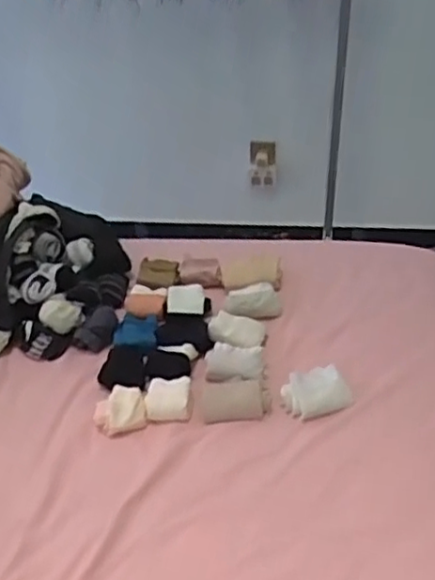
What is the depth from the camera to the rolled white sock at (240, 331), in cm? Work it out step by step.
Opposite edges: (207, 324), (266, 337)
Physical span across the line of sight ~ 10.3 cm
Span in the image = sqrt((266 - 207)**2 + (337 - 324)**2) = 60 px
Focal length ~ 650 px
Distance = focal length * physical span / span in the image = 650 * 10.3 / 60 = 111.6 cm
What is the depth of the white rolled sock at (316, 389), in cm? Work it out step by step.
Opposite edges: (282, 402), (349, 385)
Physical span across the line of sight ~ 10.6 cm
Span in the image = sqrt((349 - 282)**2 + (402 - 385)**2) = 69 px
Distance = focal length * physical span / span in the image = 650 * 10.6 / 69 = 99.9 cm
